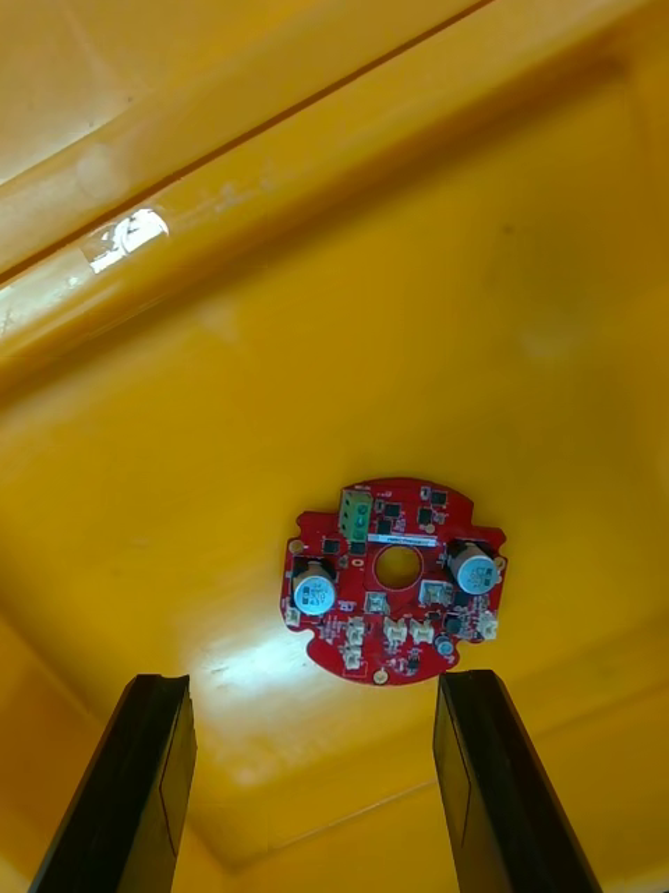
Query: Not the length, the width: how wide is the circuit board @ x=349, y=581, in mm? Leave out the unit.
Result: 90
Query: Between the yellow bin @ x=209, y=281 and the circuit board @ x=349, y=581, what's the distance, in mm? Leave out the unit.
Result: 127
